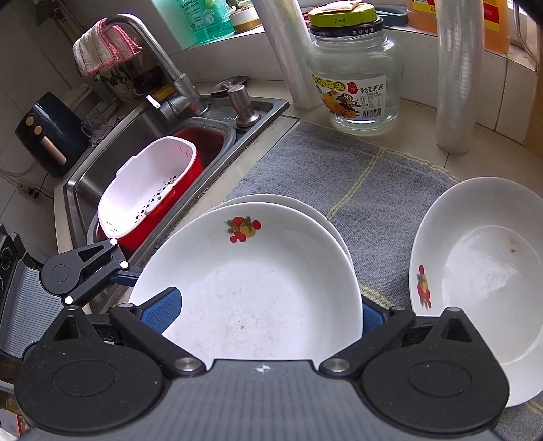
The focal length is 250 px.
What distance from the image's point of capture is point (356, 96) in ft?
0.732

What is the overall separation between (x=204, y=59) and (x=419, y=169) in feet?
1.759

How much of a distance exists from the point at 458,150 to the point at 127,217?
536mm

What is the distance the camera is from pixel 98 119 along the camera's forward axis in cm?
69.2

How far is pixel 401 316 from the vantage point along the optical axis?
3.11 inches

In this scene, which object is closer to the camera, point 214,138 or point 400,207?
point 400,207

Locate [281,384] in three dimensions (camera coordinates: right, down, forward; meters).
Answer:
(0.004, 0.035, 0.051)

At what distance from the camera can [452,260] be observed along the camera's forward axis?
159 mm

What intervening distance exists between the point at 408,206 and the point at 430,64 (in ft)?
0.643

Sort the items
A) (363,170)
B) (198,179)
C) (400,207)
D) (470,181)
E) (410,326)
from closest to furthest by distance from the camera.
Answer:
(410,326)
(470,181)
(400,207)
(363,170)
(198,179)

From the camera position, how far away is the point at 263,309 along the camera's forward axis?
0.543 ft

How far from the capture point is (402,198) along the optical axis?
210mm

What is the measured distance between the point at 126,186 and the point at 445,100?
1.738 feet

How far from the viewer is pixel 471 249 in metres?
0.155

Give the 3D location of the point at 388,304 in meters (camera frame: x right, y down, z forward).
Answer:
(0.093, 0.054, 0.168)

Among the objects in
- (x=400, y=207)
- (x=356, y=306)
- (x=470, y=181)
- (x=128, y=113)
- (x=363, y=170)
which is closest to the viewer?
(x=356, y=306)

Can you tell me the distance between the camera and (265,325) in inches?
6.26

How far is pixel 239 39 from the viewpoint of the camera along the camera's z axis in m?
0.379

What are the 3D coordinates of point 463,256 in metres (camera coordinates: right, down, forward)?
(0.161, 0.019, 0.156)

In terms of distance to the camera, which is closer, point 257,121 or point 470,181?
point 470,181

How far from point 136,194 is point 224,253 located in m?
0.367

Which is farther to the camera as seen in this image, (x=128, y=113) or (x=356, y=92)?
(x=128, y=113)

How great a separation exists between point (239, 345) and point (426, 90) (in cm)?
36.0
